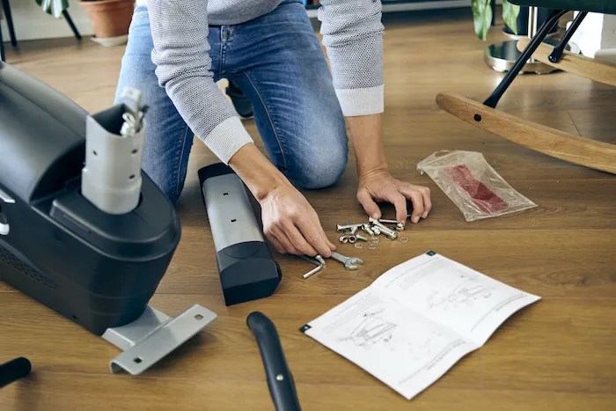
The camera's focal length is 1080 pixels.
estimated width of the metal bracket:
0.06m.
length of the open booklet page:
0.27m.
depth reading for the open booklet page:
1.30m.
